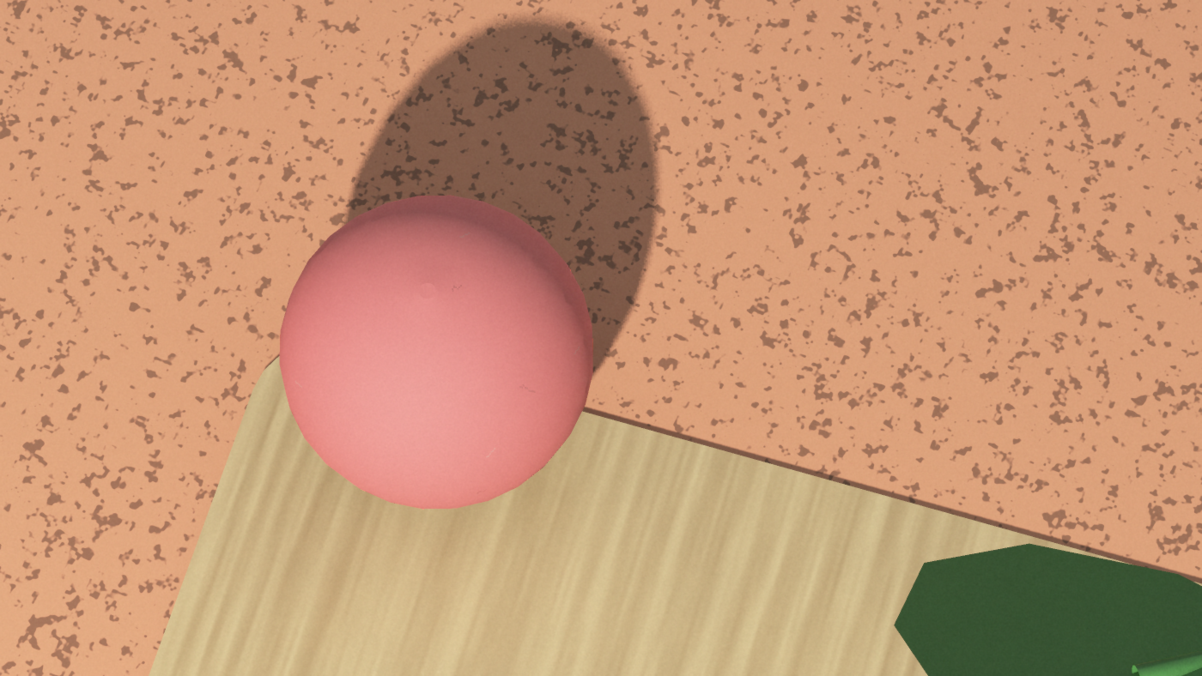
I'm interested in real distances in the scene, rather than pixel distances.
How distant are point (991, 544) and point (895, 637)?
2.6cm

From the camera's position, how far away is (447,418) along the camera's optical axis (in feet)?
2.045

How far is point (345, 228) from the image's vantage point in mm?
641

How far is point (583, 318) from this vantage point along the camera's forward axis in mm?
641

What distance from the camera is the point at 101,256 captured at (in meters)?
0.690

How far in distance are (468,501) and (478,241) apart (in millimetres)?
48

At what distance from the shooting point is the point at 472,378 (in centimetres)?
62.2

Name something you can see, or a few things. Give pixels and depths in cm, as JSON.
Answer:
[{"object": "ball", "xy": [436, 352], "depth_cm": 62.1}]

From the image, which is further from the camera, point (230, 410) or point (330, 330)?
point (230, 410)

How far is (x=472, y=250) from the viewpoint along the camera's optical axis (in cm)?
62.8

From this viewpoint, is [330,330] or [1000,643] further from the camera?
[330,330]

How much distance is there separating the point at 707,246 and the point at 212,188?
0.096 metres

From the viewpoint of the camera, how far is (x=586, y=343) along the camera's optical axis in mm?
641

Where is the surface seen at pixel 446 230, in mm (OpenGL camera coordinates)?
(-27, 19, -631)

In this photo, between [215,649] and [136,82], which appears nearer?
[215,649]

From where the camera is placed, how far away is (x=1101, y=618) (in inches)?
16.78

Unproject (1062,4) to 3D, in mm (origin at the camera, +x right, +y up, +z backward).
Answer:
(91, 66, -707)

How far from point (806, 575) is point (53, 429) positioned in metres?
0.144
